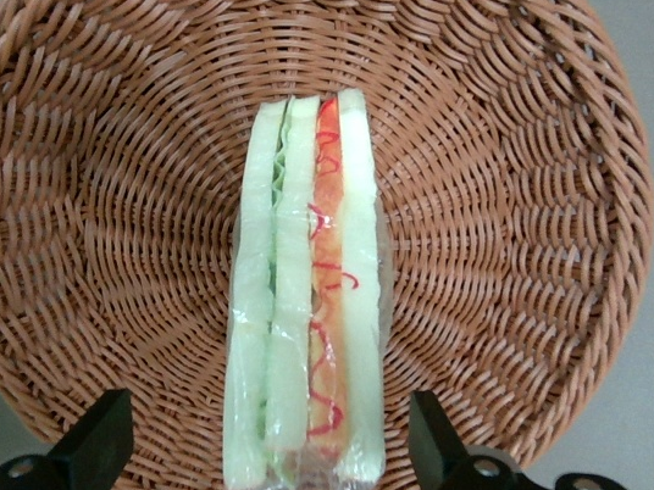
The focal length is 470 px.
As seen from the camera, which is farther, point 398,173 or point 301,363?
point 398,173

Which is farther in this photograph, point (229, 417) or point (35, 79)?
point (35, 79)

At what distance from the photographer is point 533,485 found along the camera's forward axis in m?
0.108

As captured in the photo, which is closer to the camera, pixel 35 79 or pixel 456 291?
pixel 35 79

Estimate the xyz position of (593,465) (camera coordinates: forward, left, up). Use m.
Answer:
(0.297, -0.165, -0.136)

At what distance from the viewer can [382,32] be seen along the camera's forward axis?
21.4 centimetres

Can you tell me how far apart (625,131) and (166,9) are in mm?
189

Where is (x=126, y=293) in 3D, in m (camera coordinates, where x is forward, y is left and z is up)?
(0.240, 0.104, -0.025)

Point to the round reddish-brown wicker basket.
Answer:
(50,216)

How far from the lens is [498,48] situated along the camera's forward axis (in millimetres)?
192

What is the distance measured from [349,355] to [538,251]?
0.128m

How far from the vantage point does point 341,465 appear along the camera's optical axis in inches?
5.35

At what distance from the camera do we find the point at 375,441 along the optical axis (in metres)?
0.139

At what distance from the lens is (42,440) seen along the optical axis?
0.706ft

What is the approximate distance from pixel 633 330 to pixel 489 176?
13.2 centimetres

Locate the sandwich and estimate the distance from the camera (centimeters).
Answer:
(306, 301), 15.1 centimeters

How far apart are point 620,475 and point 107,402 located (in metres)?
0.312

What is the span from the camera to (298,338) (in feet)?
0.481

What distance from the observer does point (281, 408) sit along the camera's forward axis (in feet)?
0.450
